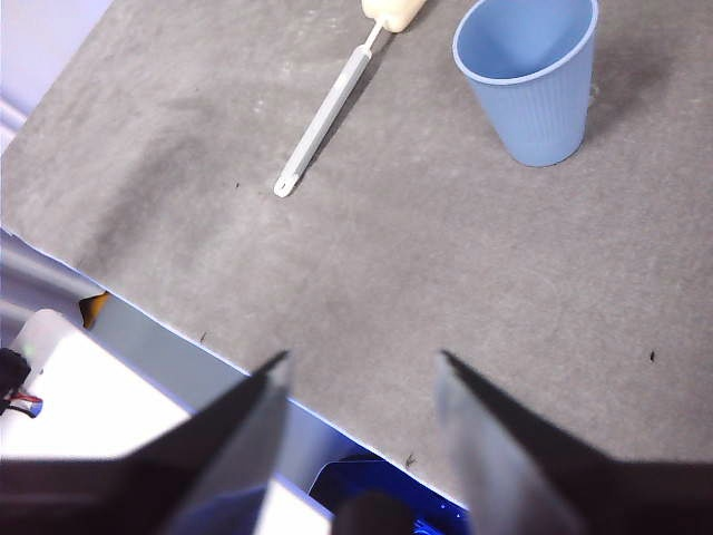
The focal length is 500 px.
Centering the claw on the blue ribbed cup means moving it 11 centimeters to the right and 8 centimeters up.
